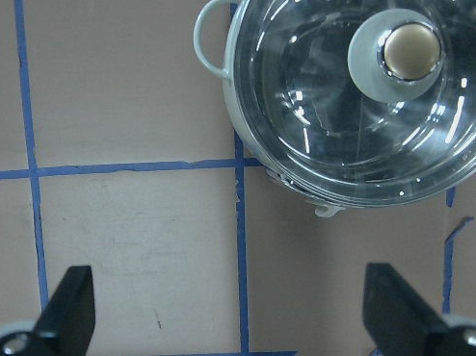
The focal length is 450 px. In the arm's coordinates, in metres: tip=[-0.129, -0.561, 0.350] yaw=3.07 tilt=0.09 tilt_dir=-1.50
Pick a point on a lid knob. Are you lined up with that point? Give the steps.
Lid knob: at (411, 53)
Going straight down, the gripper lands at: (217, 164)
Error right in the image ~ 0.128 m
Error up in the image ~ 0.095 m
Image right, in the arm's axes = (cos(yaw), sin(yaw)) = (cos(3.07), sin(3.07)) = (-0.997, 0.072)
Image up, in the arm's axes = (-sin(yaw), cos(yaw)) = (-0.072, -0.997)
Move = error right * image right + error up * image up = 0.128 * (-0.997, 0.072) + 0.095 * (-0.072, -0.997) = (-0.134, -0.085) m
New position = tip + move = (-0.129, -0.561) + (-0.134, -0.085) = (-0.263, -0.646) m
Distance to move = sqrt((-0.134)**2 + (-0.085)**2) = 0.159 m
Lined up (within 0.02 m)? 0.159 >= 0.02, so no
